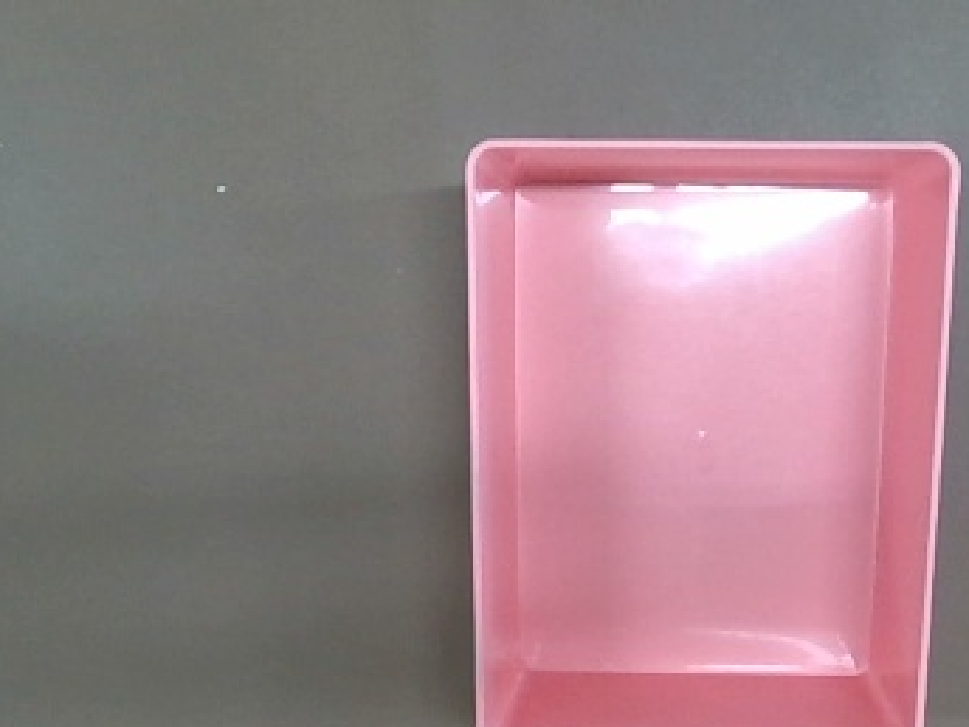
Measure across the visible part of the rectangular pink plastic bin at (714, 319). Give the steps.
Physical size ≈ 25.2 cm
Edge pixels: (473, 445), (938, 451)
Apparent size = sqrt((938 - 473)^2 + (451 - 445)^2) = 465 px
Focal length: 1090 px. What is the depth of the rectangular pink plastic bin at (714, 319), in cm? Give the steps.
Depth = focal length * physical size / apparent size = 1090 * 25.2 / 465 = 59.1 cm
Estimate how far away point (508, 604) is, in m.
0.66
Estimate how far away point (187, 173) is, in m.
0.64
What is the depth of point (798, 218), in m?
0.63
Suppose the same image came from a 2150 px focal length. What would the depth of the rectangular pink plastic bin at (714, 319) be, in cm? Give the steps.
Depth = focal length * physical size / apparent size = 2150 * 25.2 / 465 = 116.5 cm
